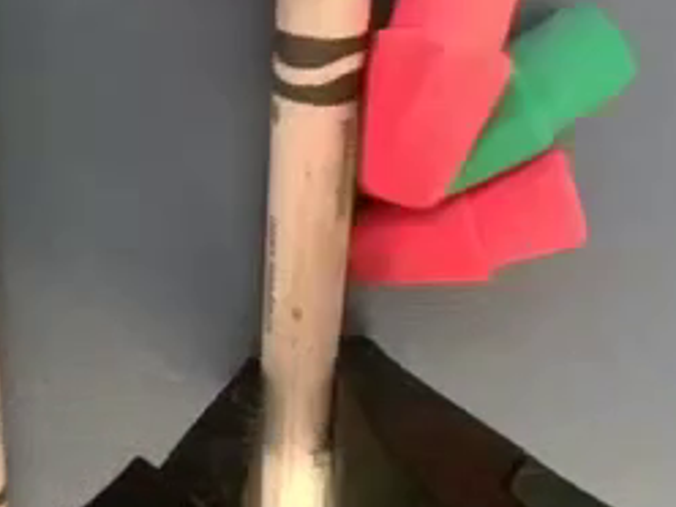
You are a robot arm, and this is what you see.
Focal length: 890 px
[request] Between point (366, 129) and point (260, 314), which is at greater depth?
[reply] point (260, 314)
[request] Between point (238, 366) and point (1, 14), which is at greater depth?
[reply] point (238, 366)
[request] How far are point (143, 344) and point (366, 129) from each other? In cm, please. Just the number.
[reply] 3.8
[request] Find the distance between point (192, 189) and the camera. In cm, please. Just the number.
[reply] 9.2
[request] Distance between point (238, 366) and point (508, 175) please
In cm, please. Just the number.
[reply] 3.7
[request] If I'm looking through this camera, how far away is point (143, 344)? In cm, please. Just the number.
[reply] 10.0
